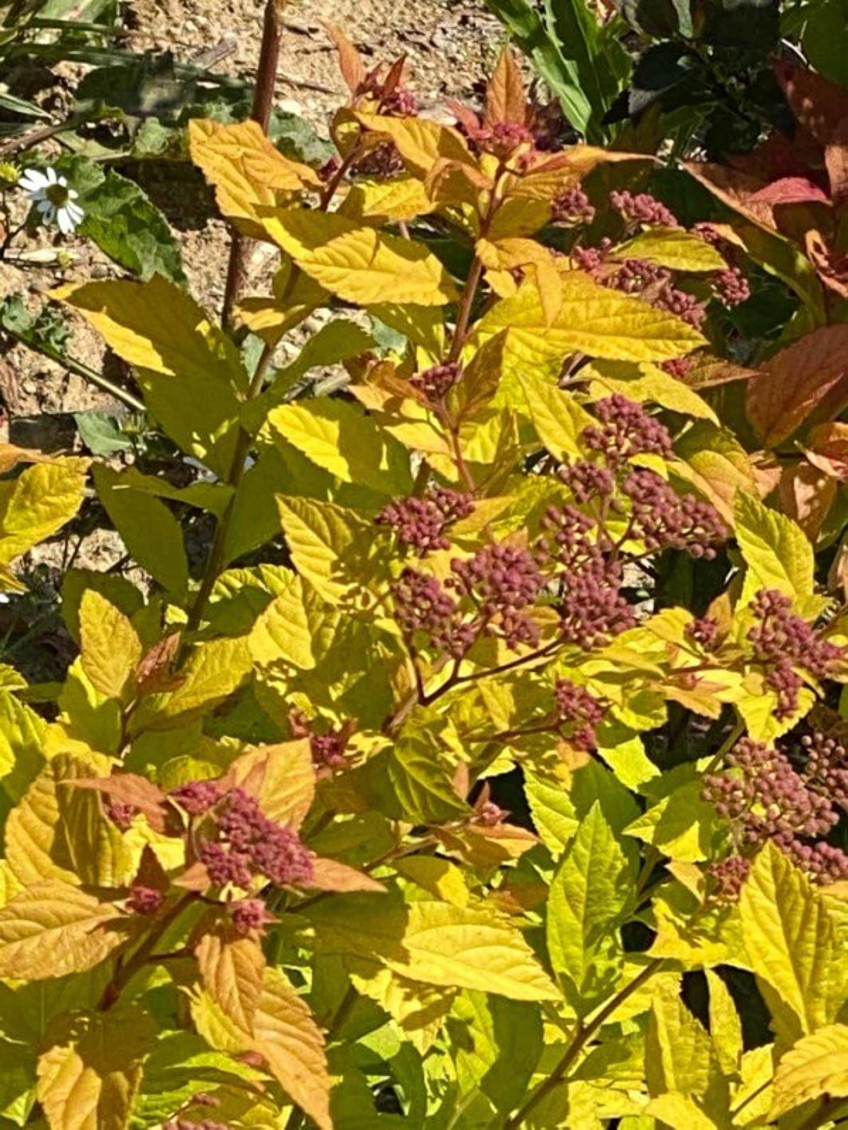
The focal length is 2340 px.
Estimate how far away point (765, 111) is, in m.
0.615
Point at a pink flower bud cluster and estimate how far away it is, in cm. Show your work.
Location: (472, 600)
Opposite edges: (394, 614), (542, 586)
Apparent size = √((542 - 394)² + (614 - 586)²) = 151 px
True size ≈ 2.7 cm
Distance = focal length × true size / apparent size = 2340 × 2.7 / 151 = 41.8 cm
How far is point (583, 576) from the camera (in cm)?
42.8
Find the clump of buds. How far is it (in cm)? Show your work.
Location: (247, 842)
Opposite edges: (172, 794), (307, 882)
Apparent size = √((307 - 172)² + (882 - 794)²) = 161 px
True size ≈ 2.6 cm
Distance = focal length × true size / apparent size = 2340 × 2.6 / 161 = 37.8 cm
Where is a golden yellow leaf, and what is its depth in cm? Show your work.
Location: (583, 328)
Opposite edges: (481, 322), (699, 333)
Apparent size = √((699 - 481)² + (333 - 322)²) = 218 px
True size ≈ 4.4 cm
Distance = focal length × true size / apparent size = 2340 × 4.4 / 218 = 47.2 cm
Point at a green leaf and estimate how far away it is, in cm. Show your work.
Location: (589, 913)
Opposite edges: (582, 1014), (597, 804)
Apparent size = √((597 - 582)² + (1014 - 804)²) = 211 px
True size ≈ 4.4 cm
Distance = focal length × true size / apparent size = 2340 × 4.4 / 211 = 48.8 cm
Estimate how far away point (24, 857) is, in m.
0.424
